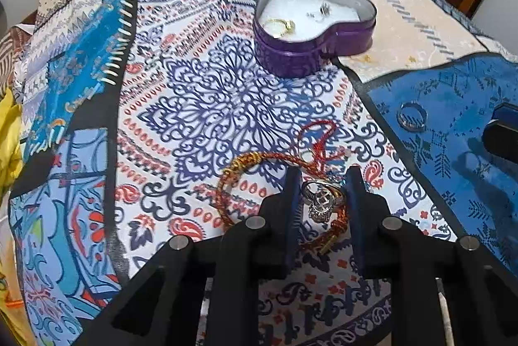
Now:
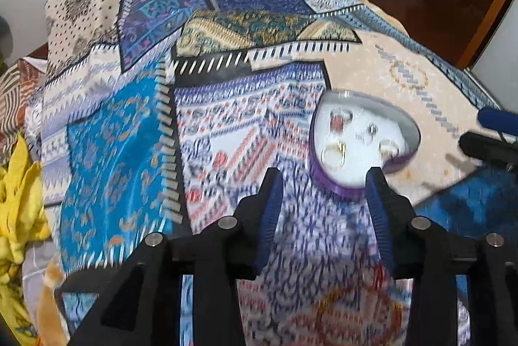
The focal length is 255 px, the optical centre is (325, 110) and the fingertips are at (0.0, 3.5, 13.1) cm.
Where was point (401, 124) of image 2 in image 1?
[358, 9]
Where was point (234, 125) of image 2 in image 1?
[188, 13]
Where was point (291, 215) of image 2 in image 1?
[226, 86]
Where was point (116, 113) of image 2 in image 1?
[88, 25]
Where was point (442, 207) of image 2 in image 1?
[405, 86]
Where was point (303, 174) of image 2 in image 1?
[247, 51]
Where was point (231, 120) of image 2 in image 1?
[186, 10]
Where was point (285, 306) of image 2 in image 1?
[191, 172]
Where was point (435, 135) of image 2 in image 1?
[401, 28]
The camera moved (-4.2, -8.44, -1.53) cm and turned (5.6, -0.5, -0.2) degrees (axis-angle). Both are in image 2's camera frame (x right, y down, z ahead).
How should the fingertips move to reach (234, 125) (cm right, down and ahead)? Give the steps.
Match in image 1: (188, 13)
Lens distortion: too large to triangulate
Estimated depth ≈ 22.4 cm
Right of the camera ≈ -8.4 cm
Down from the camera ≈ 1.4 cm
Offset = (right, down, depth) − fingertips = (-8.4, 1.4, 22.4) − (0.0, 3.5, 13.1) = (-8.4, -2.1, 9.3) cm
If I closed now, would that point be between the fingertips? no
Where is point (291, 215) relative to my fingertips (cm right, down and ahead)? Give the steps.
Match in image 1: (226, 86)
Lens distortion: too large to triangulate
Estimated depth ≈ 18.7 cm
Right of the camera ≈ -2.6 cm
Down from the camera ≈ 8.2 cm
Offset = (right, down, depth) − fingertips = (-2.6, 8.2, 18.7) − (0.0, 3.5, 13.1) = (-2.6, 4.7, 5.6) cm
If I closed now, would that point be between the fingertips? no
